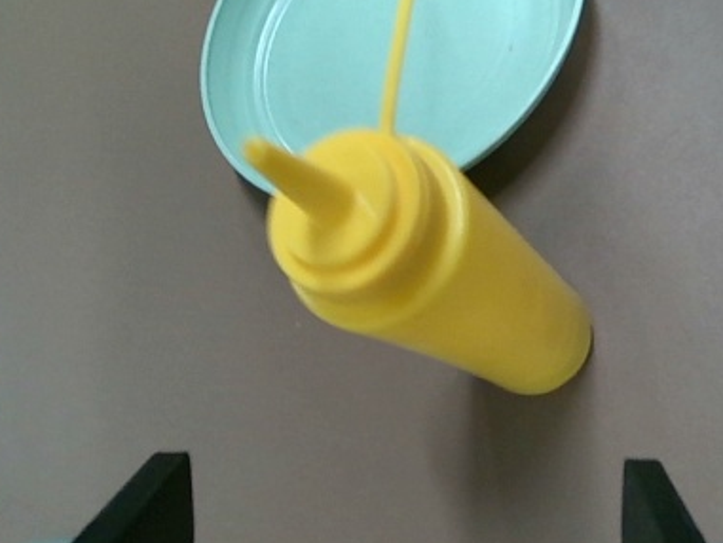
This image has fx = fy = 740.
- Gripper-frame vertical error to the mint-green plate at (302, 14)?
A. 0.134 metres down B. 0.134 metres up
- B
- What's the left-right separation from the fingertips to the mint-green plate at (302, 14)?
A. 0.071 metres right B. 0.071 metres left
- B
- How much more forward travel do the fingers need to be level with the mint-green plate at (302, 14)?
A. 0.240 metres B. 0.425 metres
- A
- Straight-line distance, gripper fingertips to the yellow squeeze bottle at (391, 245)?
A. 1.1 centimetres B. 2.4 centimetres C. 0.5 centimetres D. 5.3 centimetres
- D
